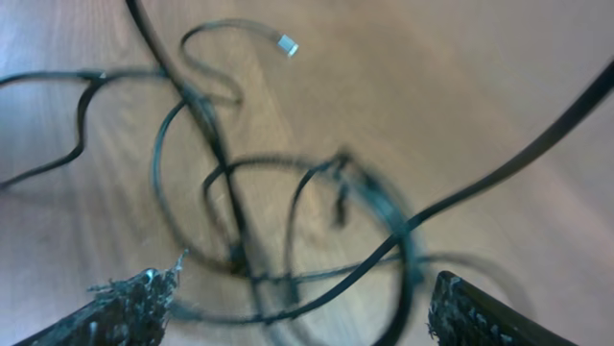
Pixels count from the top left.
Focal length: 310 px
### Compute the depth of the spot at pixel 248,314 in camera coordinates.
about 24.7 cm

### From the spot at pixel 84,220, how far is the spot at pixel 598,45?
about 60.6 cm

### Estimate the distance that separates the spot at pixel 187,269 and the spot at pixel 82,40.
about 33.6 cm

### How far from the camera would you say the spot at pixel 187,269 is?
about 25.8 cm

### The spot at pixel 369,249 is how far from the camera?
about 30.3 cm

